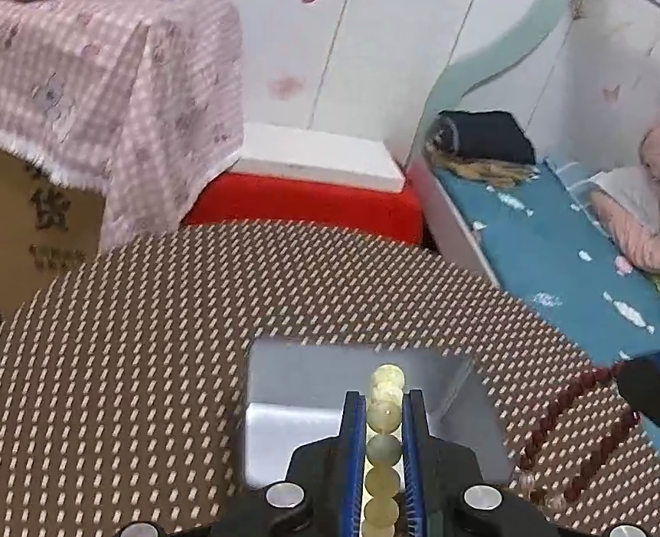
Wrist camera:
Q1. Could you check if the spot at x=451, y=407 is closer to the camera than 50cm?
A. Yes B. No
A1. A. Yes

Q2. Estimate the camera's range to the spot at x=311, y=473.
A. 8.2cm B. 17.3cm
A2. A. 8.2cm

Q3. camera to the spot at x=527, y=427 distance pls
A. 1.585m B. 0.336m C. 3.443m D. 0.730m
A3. B. 0.336m

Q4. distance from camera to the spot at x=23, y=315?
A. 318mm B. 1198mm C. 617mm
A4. A. 318mm

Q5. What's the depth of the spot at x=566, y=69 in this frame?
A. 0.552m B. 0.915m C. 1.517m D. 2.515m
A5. C. 1.517m

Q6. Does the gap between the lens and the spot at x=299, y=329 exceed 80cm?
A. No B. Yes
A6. A. No

